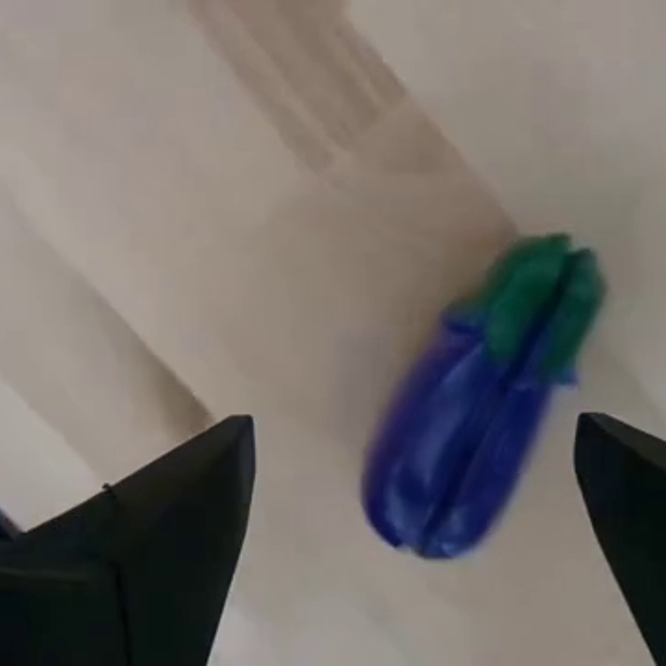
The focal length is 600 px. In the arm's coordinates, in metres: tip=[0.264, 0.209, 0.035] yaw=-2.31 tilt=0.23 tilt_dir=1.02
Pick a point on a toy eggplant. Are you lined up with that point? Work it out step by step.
Toy eggplant: at (461, 419)
Going straight down, the gripper lands at: (422, 404)
Error right in the picture ≈ 0.008 m
Error up in the picture ≈ -0.002 m
Picture right, in the arm's axes = (cos(yaw), sin(yaw)) = (cos(-2.31), sin(-2.31)) = (-0.674, -0.739)
Picture up, in the arm's axes = (-sin(yaw), cos(yaw)) = (0.739, -0.674)
Move = error right × picture right + error up × picture up = 0.008 × (-0.674, -0.739) + (-0.002) × (0.739, -0.674) = (-0.007, -0.005) m
Goal = tip + move = (0.264, 0.209) + (-0.007, -0.005) = (0.257, 0.204) m
Distance to move = √((-0.007)² + (-0.005)²) = 0.009 m
Lined up (within 0.02 m)? 0.009 < 0.02, so yes
